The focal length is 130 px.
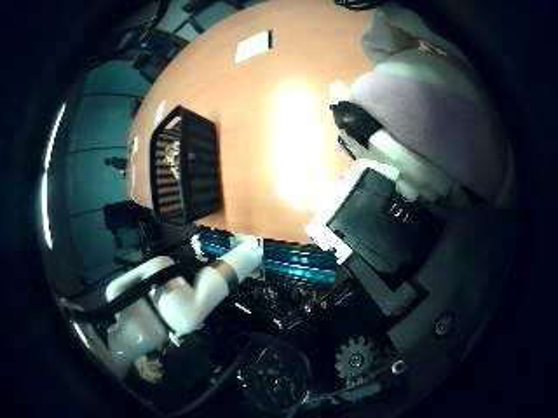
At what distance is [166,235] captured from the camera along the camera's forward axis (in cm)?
268.1

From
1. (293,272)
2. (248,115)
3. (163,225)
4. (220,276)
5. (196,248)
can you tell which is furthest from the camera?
(163,225)

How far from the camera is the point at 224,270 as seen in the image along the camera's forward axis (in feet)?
1.005

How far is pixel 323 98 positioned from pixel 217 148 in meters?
0.355

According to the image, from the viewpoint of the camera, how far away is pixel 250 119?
0.333m

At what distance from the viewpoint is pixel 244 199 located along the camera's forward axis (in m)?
0.385

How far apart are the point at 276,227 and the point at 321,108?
12.83 inches

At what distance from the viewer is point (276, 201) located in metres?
0.344

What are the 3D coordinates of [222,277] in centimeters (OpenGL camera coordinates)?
(-13.4, -18.3, -28.9)

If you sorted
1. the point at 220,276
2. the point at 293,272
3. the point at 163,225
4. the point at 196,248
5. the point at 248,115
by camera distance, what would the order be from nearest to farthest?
the point at 220,276 < the point at 248,115 < the point at 293,272 < the point at 196,248 < the point at 163,225

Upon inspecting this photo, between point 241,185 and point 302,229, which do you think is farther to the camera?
point 241,185

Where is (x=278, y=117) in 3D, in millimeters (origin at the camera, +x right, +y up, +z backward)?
(6, 229, -301)

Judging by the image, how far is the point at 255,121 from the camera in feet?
1.076

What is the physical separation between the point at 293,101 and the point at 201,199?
1.203 feet

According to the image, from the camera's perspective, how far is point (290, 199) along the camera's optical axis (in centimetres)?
32.8

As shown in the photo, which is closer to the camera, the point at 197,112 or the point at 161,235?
the point at 197,112

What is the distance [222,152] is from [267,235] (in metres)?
0.305

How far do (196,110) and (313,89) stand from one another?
47.8cm

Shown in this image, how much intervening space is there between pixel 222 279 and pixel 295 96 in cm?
50.1

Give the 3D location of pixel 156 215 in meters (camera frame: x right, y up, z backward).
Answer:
(-0.493, -0.041, -0.417)

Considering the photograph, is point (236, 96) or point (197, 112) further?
point (197, 112)

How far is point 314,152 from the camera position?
0.284m

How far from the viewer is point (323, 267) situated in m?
0.357
